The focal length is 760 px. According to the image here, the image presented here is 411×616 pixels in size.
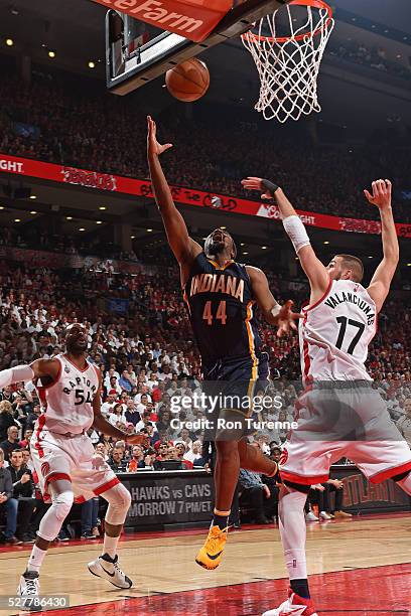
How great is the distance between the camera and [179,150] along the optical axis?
84.6 feet

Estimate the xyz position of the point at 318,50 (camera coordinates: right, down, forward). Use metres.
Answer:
(1.60, -3.64, 10.73)

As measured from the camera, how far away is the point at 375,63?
89.2ft

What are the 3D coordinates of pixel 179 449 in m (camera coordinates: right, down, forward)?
(-0.42, 2.29, 12.28)

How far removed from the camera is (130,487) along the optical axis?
10.6 metres

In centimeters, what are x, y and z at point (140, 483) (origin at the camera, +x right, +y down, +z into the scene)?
(-92, 250, 1078)

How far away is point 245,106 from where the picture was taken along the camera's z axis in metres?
29.4

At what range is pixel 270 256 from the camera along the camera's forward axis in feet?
95.0

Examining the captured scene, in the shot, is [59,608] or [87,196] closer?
[59,608]

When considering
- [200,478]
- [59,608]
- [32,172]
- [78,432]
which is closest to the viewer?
[59,608]

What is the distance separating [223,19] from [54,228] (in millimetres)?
20016

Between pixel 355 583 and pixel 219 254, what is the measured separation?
2.57 meters

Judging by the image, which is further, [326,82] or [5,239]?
[326,82]

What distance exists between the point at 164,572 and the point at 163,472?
4.56 meters

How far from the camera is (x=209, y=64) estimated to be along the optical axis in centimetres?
2575

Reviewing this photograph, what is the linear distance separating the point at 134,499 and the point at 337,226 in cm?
1710

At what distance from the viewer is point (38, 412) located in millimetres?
11539

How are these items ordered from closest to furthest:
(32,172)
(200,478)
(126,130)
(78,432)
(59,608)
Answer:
(59,608)
(78,432)
(200,478)
(32,172)
(126,130)

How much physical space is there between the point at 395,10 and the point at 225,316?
23669 mm

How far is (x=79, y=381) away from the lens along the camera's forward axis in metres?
5.81

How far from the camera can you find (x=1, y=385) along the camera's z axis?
16.4 ft

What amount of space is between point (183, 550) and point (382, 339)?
1747cm

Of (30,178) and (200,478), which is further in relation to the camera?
(30,178)
